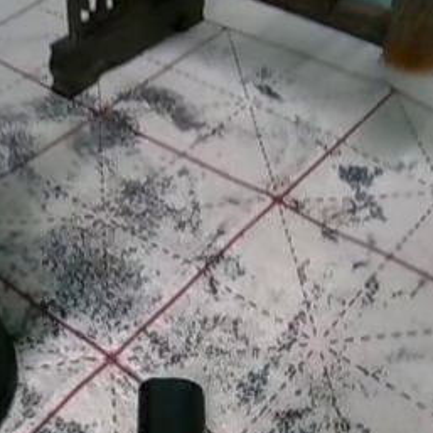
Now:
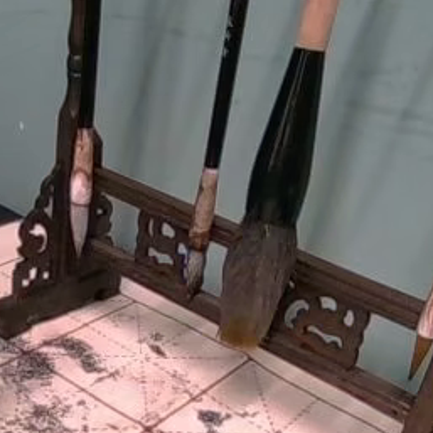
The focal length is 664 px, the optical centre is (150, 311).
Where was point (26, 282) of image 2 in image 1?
[85, 14]
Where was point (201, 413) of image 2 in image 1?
[343, 171]
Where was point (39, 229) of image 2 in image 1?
out of view
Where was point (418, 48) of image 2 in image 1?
out of view
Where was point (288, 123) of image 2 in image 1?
out of view
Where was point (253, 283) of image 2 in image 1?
out of view
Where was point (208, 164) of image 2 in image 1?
out of view
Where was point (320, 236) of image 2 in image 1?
out of view
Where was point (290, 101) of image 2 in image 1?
out of view
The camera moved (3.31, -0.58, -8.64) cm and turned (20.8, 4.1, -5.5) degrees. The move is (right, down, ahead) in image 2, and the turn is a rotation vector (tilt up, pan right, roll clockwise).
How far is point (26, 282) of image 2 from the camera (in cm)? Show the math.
Match in image 1: (85, 14)
Lens distortion: small
Corrected for the turn = (85, 14) rotated by (-20.8, -4.1, 5.5) degrees = (60, 265)
Parallax in x = 60 - 26 = 34 px
Pixels from centre = 60 - 150 = -90 px
Depth = (focal length * move right - pixels from centre * move ahead) / parallax = (664 * 3.31 - (-90) * (-8.64)) / 34 = (2197.84 - 777.6) / 34 = 1420.24 / 34 = 41.8 cm
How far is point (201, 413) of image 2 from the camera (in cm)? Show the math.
Match in image 1: (343, 171)
Lens distortion: small
Corrected for the turn = (343, 171) rotated by (-20.8, -4.1, 5.5) degrees = (292, 431)
Parallax in x = 292 - 201 = 91 px
Pixels from centre = 292 - 150 = 142 px
Depth = (focal length * move right - pixels from centre * move ahead) / parallax = (664 * 3.31 - 142 * (-8.64)) / 91 = (2197.84 - (-1226.88)) / 91 = 3424.72 / 91 = 37.6 cm
